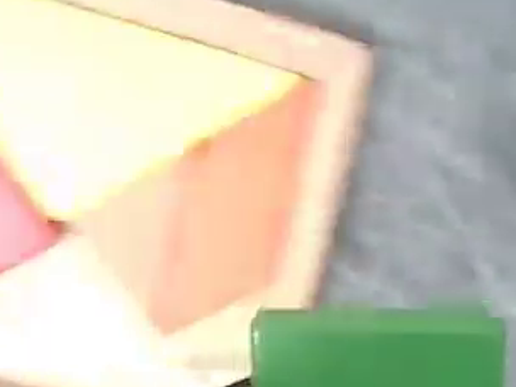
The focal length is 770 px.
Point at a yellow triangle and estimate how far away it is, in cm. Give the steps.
Position in the image: (89, 99)
Edge pixels: (22, 184), (75, 6)
Apparent span = sqrt((75 - 22)^2 + (184 - 6)^2) = 186 px
Actual span: about 4.5 cm
Depth = focal length * actual span / apparent span = 770 * 4.5 / 186 = 18.6 cm
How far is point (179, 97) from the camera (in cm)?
18.0
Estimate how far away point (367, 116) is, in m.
0.191
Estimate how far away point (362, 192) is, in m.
0.198
